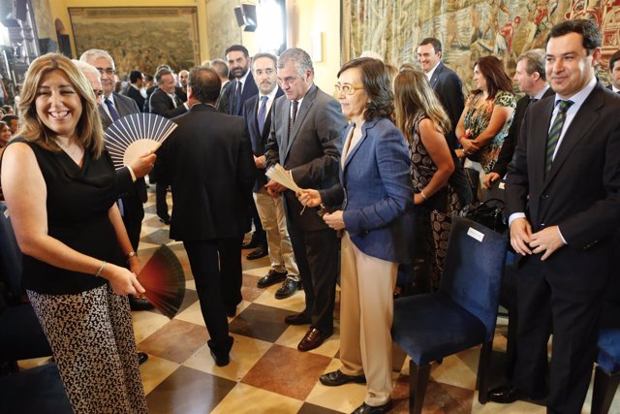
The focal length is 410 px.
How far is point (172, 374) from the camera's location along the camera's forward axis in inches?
97.8

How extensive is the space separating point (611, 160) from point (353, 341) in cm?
145

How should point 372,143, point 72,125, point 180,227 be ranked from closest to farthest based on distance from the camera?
1. point 72,125
2. point 372,143
3. point 180,227

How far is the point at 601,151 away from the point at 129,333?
6.80ft

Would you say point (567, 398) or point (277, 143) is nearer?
point (567, 398)

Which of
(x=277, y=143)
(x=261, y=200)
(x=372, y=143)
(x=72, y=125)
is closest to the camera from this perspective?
(x=72, y=125)

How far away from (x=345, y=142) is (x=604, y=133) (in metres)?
1.05

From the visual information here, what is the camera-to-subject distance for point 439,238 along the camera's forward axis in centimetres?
268

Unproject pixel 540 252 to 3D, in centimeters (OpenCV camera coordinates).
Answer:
(102, 20, 182)

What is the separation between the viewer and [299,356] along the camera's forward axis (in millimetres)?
2619

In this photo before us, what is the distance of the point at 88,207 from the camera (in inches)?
60.7

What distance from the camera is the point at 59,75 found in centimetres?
148

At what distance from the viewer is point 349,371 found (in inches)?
91.0

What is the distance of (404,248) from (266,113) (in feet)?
6.96

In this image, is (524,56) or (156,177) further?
(524,56)

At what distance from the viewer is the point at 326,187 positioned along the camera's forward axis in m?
2.61

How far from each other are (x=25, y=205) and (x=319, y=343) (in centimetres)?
191

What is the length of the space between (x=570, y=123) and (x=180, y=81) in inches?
366

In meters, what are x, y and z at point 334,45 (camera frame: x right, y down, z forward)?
(0.40, -2.64, 6.71)

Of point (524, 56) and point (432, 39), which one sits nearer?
point (524, 56)

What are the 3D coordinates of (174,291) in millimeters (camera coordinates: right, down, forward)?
(-576, 359, 1755)

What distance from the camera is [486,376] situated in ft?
6.89

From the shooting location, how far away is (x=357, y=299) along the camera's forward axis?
2133 millimetres
